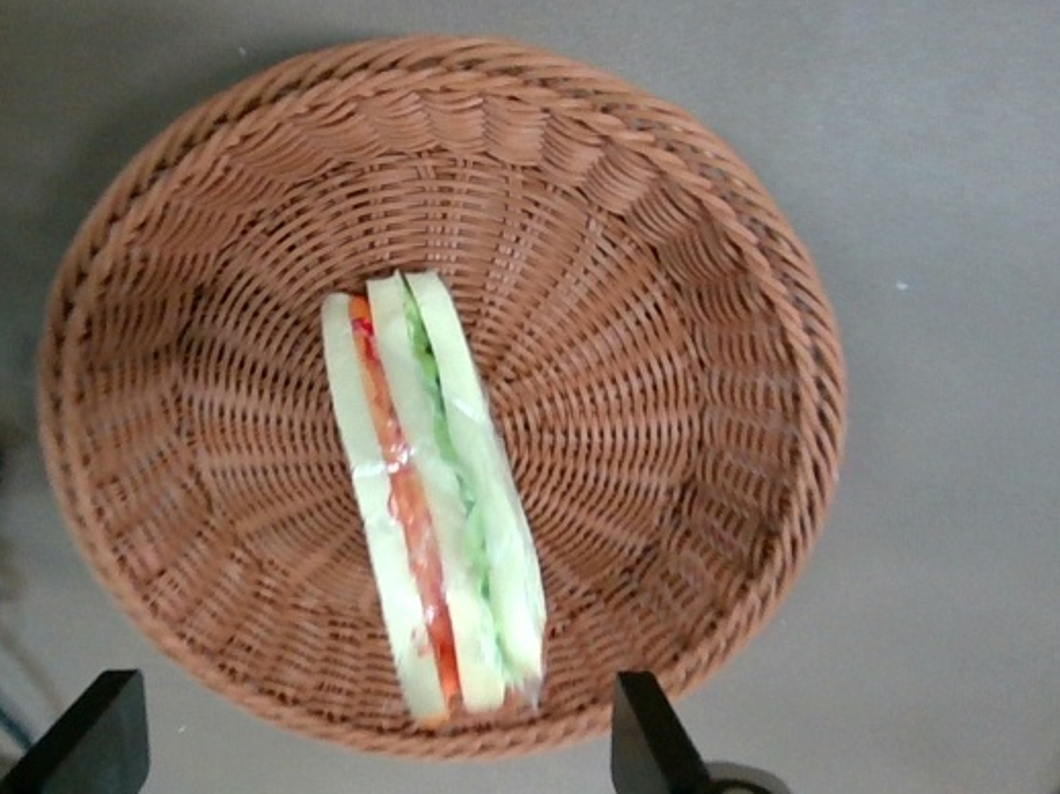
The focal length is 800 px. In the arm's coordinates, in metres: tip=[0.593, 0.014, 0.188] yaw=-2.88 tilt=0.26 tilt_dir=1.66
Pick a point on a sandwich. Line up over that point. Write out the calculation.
Sandwich: pixel (451, 549)
Spot straight below the gripper: (420, 452)
Error right in the image ~ 0.011 m
Error up in the image ~ -0.025 m
Image right, in the arm's axes = (cos(yaw), sin(yaw)) = (cos(-2.88), sin(-2.88)) = (-0.966, -0.259)
Image up, in the arm's axes = (-sin(yaw), cos(yaw)) = (0.259, -0.966)
Move = error right * image right + error up * image up = 0.011 * (-0.966, -0.259) + (-0.025) * (0.259, -0.966) = (-0.017, 0.021) m
New position = tip + move = (0.593, 0.014) + (-0.017, 0.021) = (0.576, 0.035) m
Distance to move = sqrt((-0.017)**2 + 0.021**2) = 0.027 m
Lined up before the move (within 0.02 m)? 0.027 >= 0.02, so no
